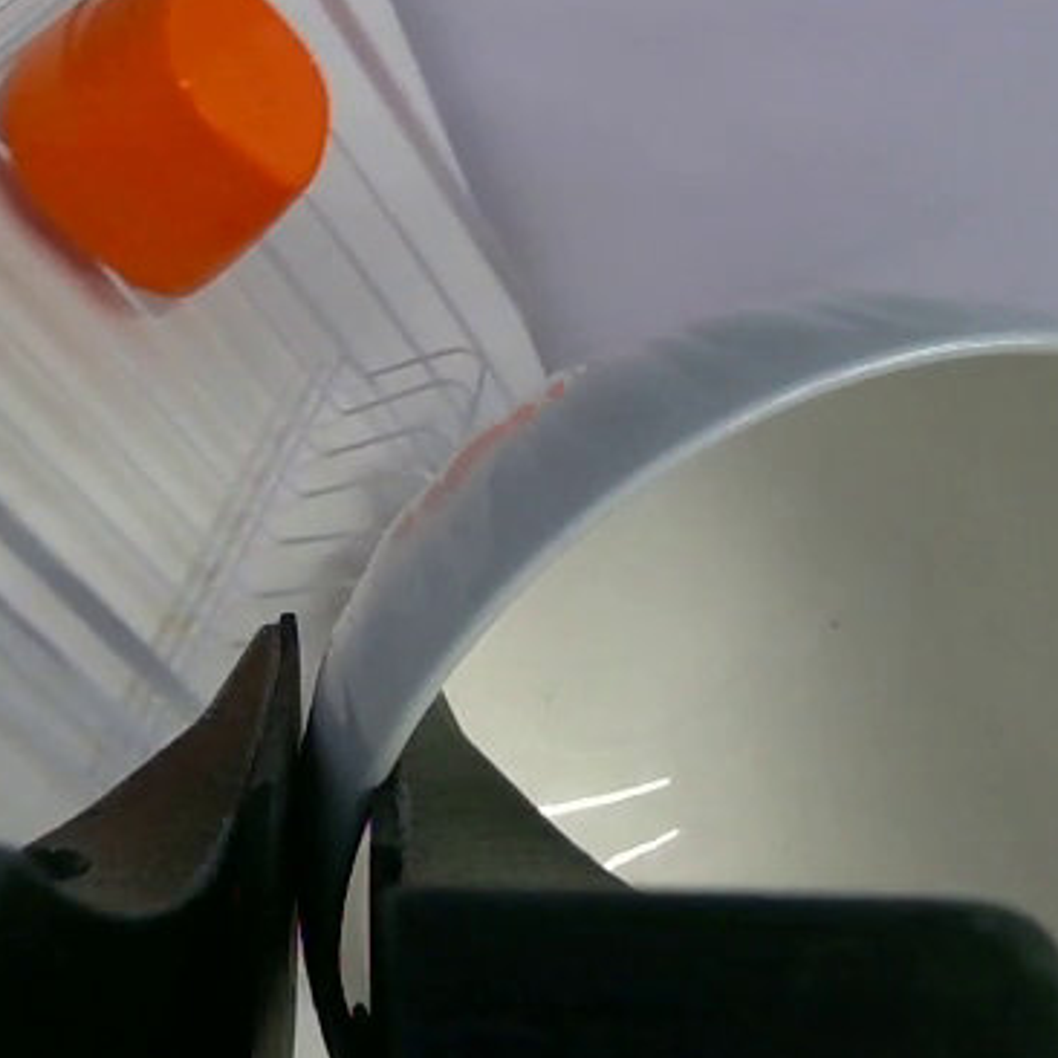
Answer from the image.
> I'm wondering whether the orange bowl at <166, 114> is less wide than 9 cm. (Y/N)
N
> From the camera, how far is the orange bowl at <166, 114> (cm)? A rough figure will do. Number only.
40
